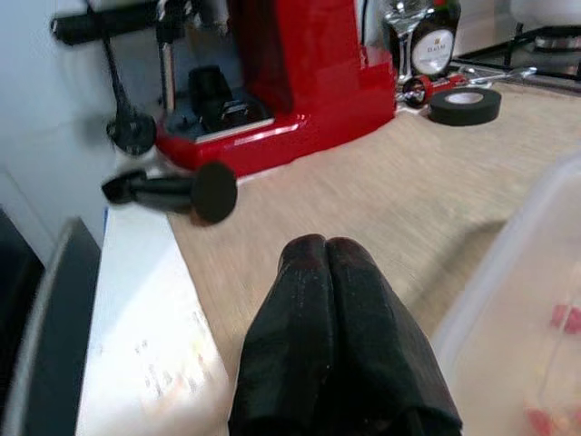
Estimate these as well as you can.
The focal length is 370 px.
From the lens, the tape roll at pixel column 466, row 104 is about 37.9 cm away.
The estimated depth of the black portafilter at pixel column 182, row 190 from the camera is 29.4 cm.
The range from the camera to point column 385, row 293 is 6.8 cm.
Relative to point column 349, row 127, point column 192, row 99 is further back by 6.9 cm.
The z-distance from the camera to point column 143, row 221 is 32.4 cm.
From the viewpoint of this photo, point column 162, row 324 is 21.5 cm away.
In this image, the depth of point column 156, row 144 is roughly 39.0 cm.
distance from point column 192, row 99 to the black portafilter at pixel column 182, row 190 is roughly 19.7 cm
